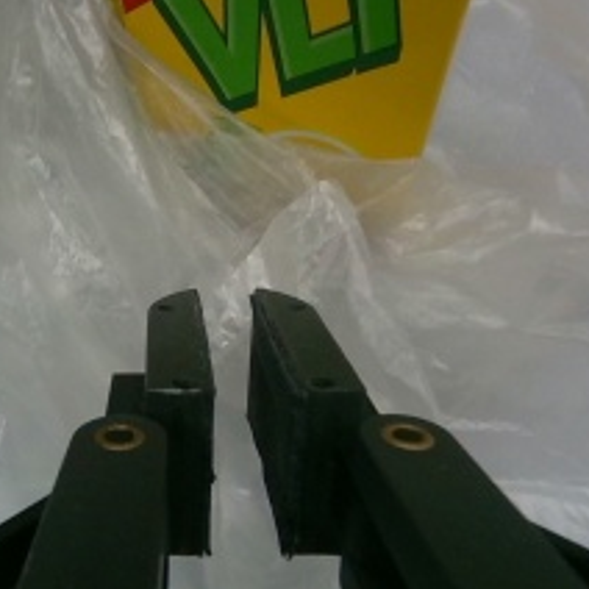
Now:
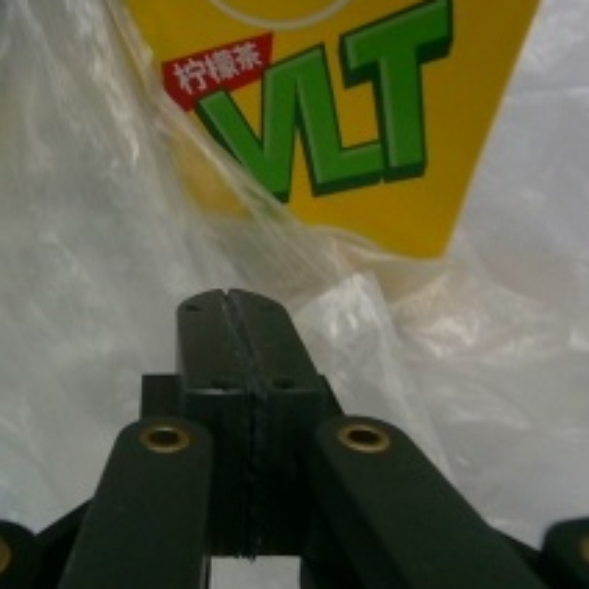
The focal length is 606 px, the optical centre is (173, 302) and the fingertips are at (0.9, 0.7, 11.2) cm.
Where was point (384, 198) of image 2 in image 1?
[357, 89]
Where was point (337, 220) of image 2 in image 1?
[306, 121]
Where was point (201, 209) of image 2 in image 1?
[161, 126]
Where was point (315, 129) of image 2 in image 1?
[282, 15]
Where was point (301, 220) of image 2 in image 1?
[264, 132]
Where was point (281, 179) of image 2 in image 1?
[248, 77]
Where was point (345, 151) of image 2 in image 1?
[315, 38]
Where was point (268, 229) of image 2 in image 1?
[230, 145]
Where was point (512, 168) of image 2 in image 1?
[490, 79]
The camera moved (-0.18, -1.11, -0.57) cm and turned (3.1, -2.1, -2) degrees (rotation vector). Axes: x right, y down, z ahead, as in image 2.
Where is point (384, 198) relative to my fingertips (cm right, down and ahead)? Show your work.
Same point in image 1: (357, 89)
Lens distortion: small
Without the rotation = (357, 89) rotated by (-3.1, 2.1, 2) degrees = (385, 130)
Parallax in y = 130 − 198 = -68 px
Pixels from centre = 130 − 302 = -172 px
Depth = (focal length × move down − pixels from centre × move ahead) / parallax = (606 × (-1.11) − (-172) × (-0.57)) / (-68) = (-672.66 − 98.04) / (-68) = -770.7 / (-68) = 11.3 cm
Right of the camera = (x − centre x) × depth / focal length = (384 − 173) × 11.3 / 606 = 3.9 cm
Down from the camera = (y − centre y) × depth / focal length = (198 − 302) × 11.3 / 606 = -1.9 cm
Offset = (right, down, depth) − fingertips = (3.9, -1.9, 11.3) − (0.9, 0.7, 11.2) = (3.0, -2.6, 0.1) cm
Between the fingers? no
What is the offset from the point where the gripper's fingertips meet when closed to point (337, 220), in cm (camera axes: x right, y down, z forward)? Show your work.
Same point in image 1: (306, 121)
Lens distortion: small
Without the rotation = (306, 121) rotated by (-3.1, 2.1, 2) degrees = (333, 160)
Parallax in y = 160 − 220 = -60 px
Pixels from centre = 160 − 302 = -142 px
Depth = (focal length × move down − pixels from centre × move ahead) / parallax = (606 × (-1.11) − (-142) × (-0.57)) / (-60) = (-672.66 − 80.94) / (-60) = -753.6 / (-60) = 12.6 cm
Right of the camera = (x − centre x) × depth / focal length = (337 − 173) × 12.6 / 606 = 3.4 cm
Down from the camera = (y − centre y) × depth / focal length = (220 − 302) × 12.6 / 606 = -1.7 cm
Offset = (right, down, depth) − fingertips = (3.4, -1.7, 12.6) − (0.9, 0.7, 11.2) = (2.5, -2.4, 1.4) cm
Between the fingers? no
